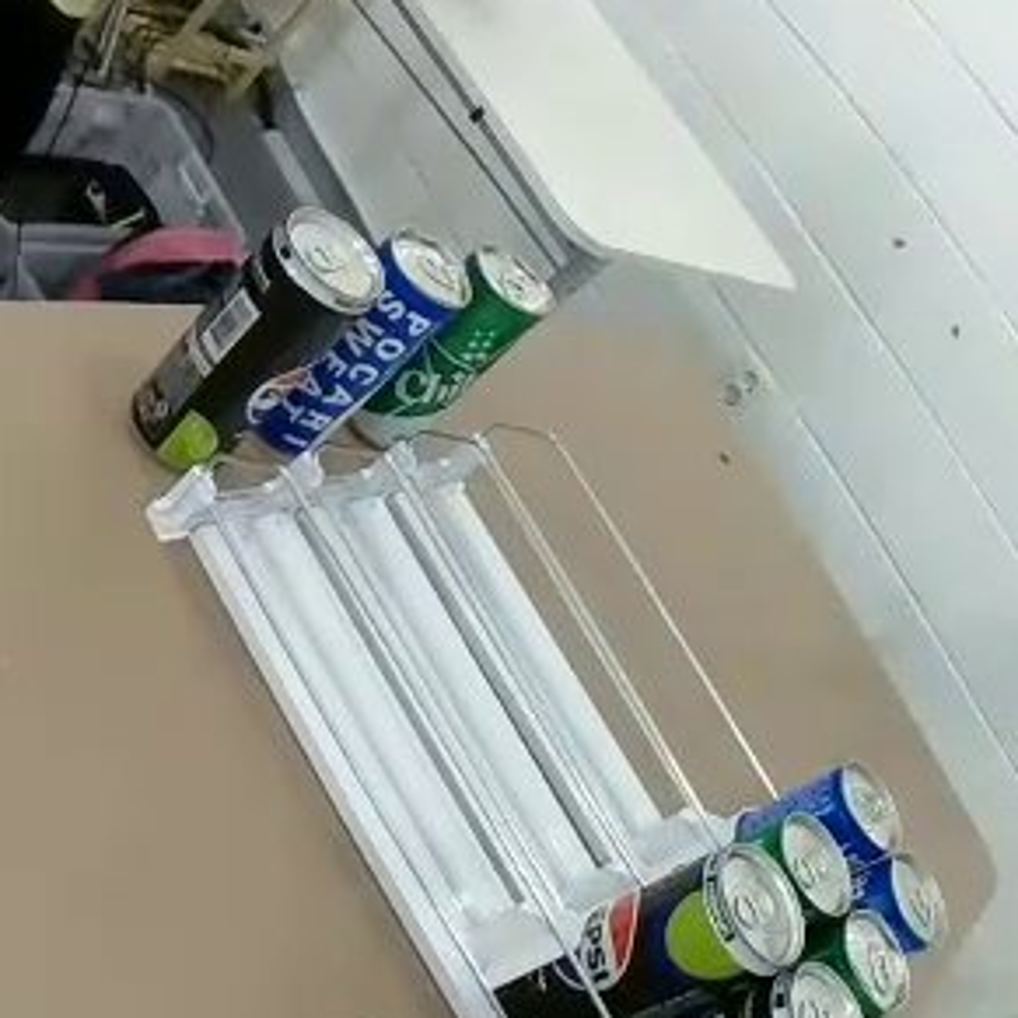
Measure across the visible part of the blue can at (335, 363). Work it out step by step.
Real size: about 13.6 cm
Edges: (260, 439), (451, 248)
Size in pixels = sqrt((451 - 260)^2 + (439 - 248)^2) = 270 px
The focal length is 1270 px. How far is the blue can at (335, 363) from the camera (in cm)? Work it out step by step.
Depth = focal length * real size / size in pixels = 1270 * 13.6 / 270 = 64.0 cm
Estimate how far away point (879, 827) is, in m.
0.624
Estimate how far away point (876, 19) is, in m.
1.843
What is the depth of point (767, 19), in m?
1.941
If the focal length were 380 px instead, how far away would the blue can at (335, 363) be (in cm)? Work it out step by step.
Depth = focal length * real size / size in pixels = 380 * 13.6 / 270 = 19.1 cm
